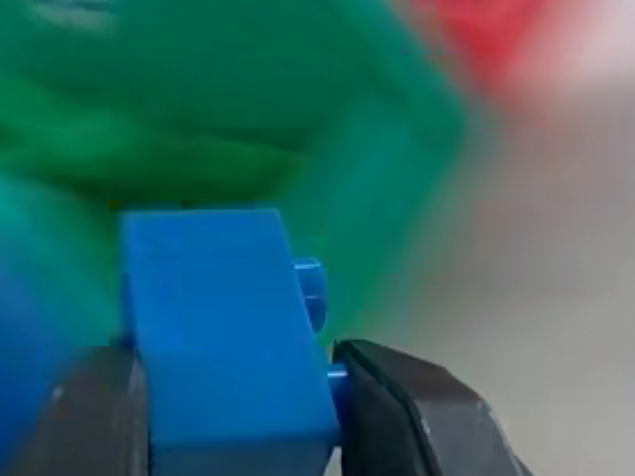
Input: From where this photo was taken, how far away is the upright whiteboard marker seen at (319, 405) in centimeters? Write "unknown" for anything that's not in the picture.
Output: unknown
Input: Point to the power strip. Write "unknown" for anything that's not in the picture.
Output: unknown
Input: How far apart, point to point, are the tape measure seen at (254, 34) and the spot at pixel (103, 447) in centimeters? Write "unknown" for anything that's not in the picture.
Output: unknown
Input: Check whether the camera can see a blue block. True or false?
Output: true
